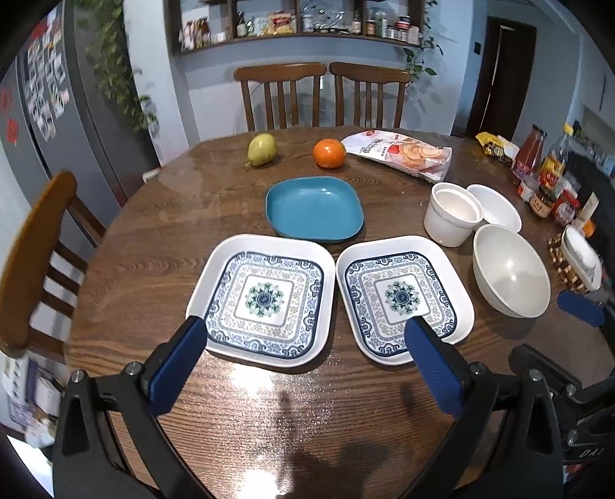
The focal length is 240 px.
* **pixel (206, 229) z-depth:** 32.5 centimeters
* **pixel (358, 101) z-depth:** 103.5 centimeters
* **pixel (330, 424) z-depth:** 17.0 centimeters
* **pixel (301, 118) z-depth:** 114.6 centimeters
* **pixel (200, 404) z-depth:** 17.6 centimeters
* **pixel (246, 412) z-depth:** 17.6 centimeters
